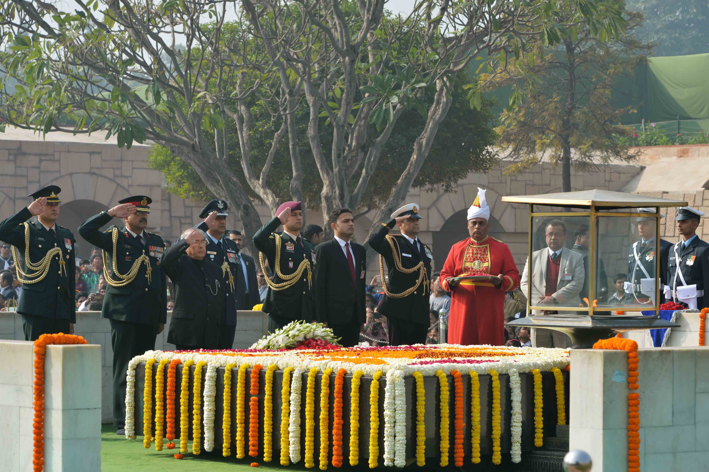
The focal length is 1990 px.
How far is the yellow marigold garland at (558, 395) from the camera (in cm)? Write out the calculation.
Edge pixels: (556, 367), (563, 425)
Actual size ≈ 37.9 cm
Size in pixels = sqrt((563 - 556)^2 + (425 - 367)^2) = 58 px
Depth = focal length * actual size / size in pixels = 1990 * 37.9 / 58 = 1300.4 cm
